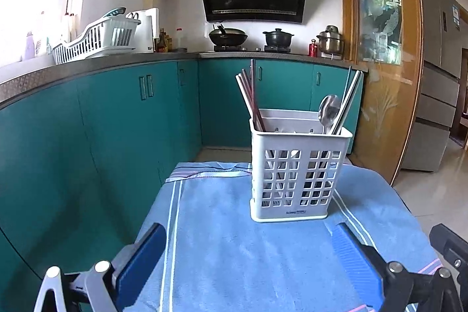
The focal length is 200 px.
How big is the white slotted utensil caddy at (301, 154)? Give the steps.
Physical size ≈ 17.9 cm
Edges: (301, 111), (301, 219)
Apparent size = 219 − 111 = 108 px
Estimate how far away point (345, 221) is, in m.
0.32
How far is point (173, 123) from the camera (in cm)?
103.3
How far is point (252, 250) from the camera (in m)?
0.28
